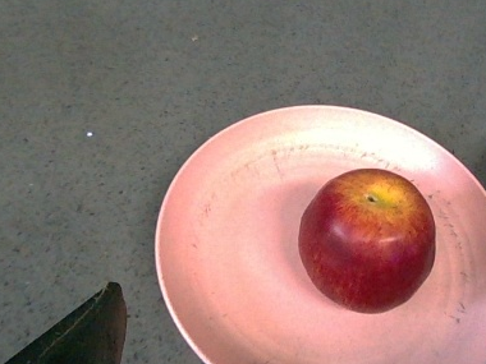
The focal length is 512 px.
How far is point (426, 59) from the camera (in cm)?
48.9
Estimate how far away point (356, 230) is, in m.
0.27
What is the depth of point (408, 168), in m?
0.39
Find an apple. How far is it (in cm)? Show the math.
Position in the image: (369, 239)
Edge pixels: (318, 289), (418, 190)
Apparent span = √((418 − 318)² + (289 − 190)²) = 141 px
Actual span ≈ 8.0 cm
Depth = focal length × actual span / apparent span = 512 × 8.0 / 141 = 29.0 cm
